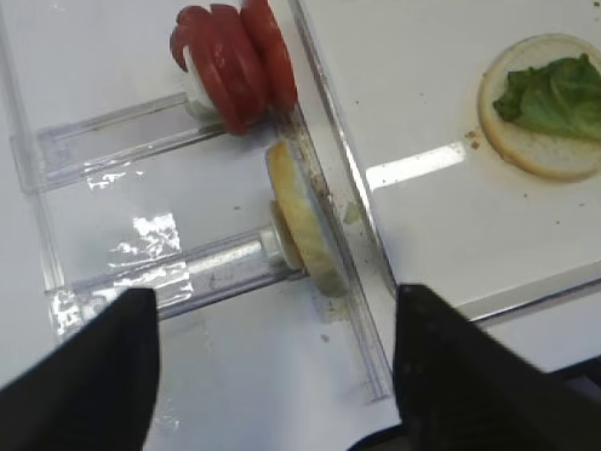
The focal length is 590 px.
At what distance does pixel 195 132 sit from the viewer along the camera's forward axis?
0.380 meters

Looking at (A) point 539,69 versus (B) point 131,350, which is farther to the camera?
(A) point 539,69

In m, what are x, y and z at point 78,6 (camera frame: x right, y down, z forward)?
(-0.152, -0.150, 0.394)

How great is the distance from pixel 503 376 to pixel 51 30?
39.4 cm

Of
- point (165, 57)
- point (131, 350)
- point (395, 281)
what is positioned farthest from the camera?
point (165, 57)

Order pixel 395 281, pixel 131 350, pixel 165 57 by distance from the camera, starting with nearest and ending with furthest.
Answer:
1. pixel 131 350
2. pixel 395 281
3. pixel 165 57

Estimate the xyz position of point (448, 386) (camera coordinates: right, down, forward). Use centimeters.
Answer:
(2.2, 2.4, 9.2)

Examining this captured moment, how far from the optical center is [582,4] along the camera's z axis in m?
0.398

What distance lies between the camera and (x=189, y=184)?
1.227 feet

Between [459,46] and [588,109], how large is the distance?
87 millimetres

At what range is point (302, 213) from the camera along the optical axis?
284 mm

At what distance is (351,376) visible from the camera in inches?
14.11

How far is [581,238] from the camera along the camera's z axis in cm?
37.3

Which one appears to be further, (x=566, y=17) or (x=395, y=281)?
(x=566, y=17)

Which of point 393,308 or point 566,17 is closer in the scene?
point 393,308

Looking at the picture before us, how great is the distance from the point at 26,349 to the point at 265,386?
14.5cm

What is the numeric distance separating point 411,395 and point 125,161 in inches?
12.01

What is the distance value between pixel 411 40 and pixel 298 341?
20.8 cm

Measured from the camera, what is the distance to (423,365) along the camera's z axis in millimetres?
103

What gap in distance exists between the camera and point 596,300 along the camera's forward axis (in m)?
0.368

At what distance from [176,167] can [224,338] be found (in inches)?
4.38

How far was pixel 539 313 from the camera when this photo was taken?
367 millimetres

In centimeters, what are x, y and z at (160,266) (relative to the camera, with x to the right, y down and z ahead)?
(-8.7, 2.5, 36.5)
